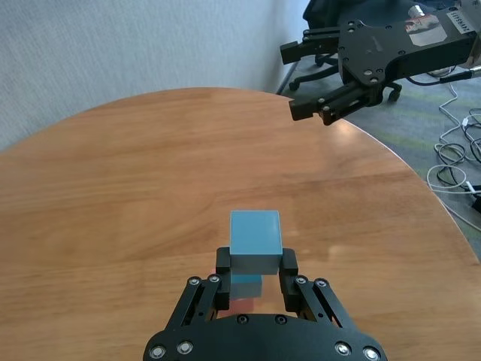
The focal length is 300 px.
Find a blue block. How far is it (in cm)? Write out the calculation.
Location: (256, 241)
Endpoints: (256, 210), (256, 274)
Size in pixels = 274 - 210 = 64 px
Physical size ≈ 3.8 cm
Depth = focal length · physical size / size in pixels = 300 · 3.8 / 64 = 17.8 cm
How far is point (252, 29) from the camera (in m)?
1.157
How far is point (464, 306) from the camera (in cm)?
24.3
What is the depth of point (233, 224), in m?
0.177
